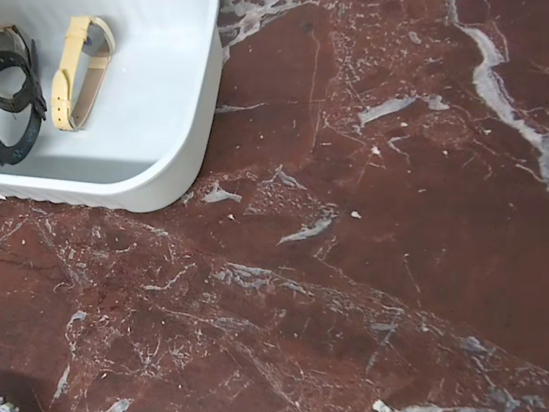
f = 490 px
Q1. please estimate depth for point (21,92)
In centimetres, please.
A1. 35.3 cm

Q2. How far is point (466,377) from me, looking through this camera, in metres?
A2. 0.275 m

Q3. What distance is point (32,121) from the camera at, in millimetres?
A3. 336 mm

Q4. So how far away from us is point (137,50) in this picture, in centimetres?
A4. 37.1 cm

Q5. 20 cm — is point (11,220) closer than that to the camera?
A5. Nope

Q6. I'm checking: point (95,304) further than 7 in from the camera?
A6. Yep

